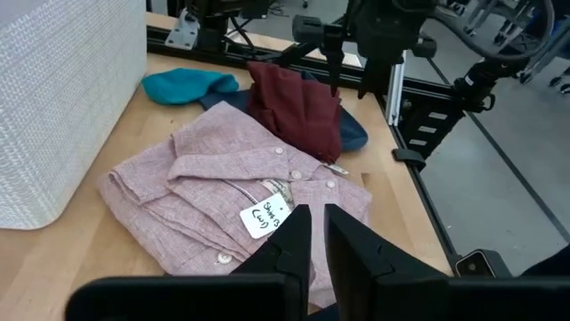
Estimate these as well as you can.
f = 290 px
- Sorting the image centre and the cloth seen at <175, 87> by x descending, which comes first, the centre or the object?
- The centre
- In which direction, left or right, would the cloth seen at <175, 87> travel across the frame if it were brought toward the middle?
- Right
